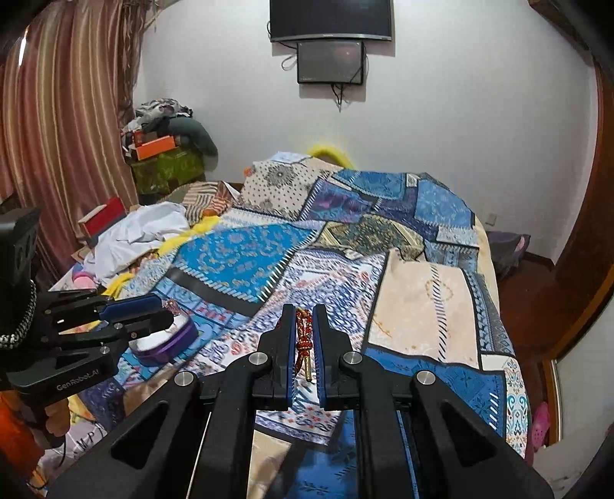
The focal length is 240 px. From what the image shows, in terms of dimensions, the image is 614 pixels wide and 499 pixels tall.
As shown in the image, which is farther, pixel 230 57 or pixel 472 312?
pixel 230 57

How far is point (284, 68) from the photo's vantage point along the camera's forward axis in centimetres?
117.5

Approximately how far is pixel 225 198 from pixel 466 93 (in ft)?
4.984

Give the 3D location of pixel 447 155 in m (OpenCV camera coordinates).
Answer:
(0.927, -0.613, 1.177)

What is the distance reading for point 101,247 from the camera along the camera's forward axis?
0.699m

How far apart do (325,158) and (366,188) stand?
0.785m

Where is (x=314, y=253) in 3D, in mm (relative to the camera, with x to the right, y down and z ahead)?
(27, -1, 425)

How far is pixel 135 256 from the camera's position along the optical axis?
0.679 metres

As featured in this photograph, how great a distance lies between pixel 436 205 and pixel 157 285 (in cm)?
77.3

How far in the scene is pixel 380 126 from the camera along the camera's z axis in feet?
4.055

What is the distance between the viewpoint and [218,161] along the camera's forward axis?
1741 mm

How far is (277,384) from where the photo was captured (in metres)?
0.069

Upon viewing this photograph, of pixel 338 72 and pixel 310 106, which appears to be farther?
pixel 310 106

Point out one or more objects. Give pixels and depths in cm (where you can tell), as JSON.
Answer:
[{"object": "striped curtain", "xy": [57, 127]}, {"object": "red braided bracelet", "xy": [302, 329]}, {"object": "dark screen", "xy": [330, 19]}, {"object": "smaller dark box", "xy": [330, 62], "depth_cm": 102.0}]

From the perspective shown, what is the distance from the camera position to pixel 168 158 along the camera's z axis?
137.5 centimetres

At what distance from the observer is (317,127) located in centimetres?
136.9

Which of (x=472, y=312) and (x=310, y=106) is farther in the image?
(x=310, y=106)

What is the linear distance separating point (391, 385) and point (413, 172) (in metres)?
1.555
